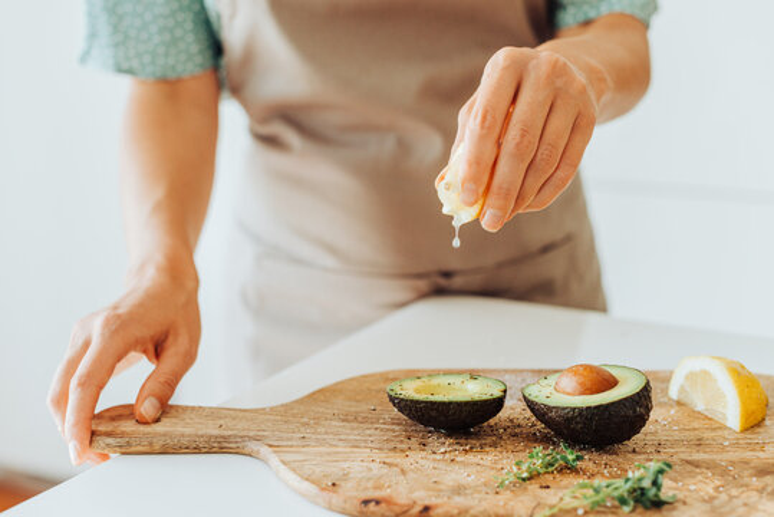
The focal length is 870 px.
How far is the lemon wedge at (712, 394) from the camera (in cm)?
102.3
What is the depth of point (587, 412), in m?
0.933
